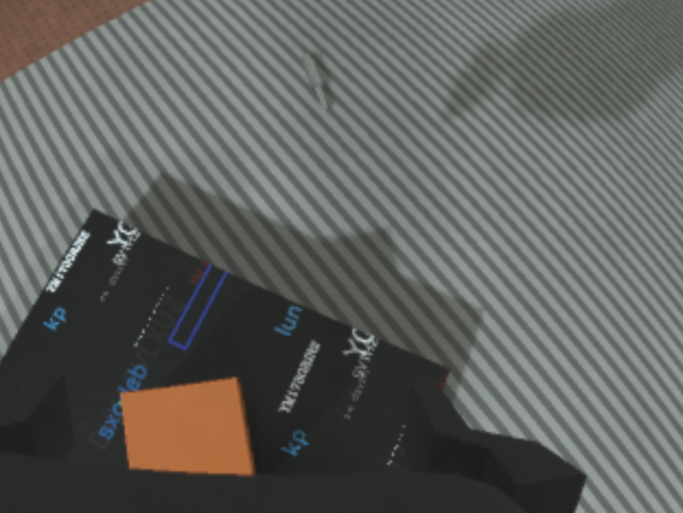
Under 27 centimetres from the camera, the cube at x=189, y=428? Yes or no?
yes
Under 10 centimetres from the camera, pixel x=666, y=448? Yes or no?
no
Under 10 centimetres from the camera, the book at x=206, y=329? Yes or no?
no
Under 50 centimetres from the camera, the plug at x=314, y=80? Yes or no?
yes
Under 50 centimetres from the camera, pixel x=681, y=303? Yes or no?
yes
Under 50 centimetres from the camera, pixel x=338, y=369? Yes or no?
yes
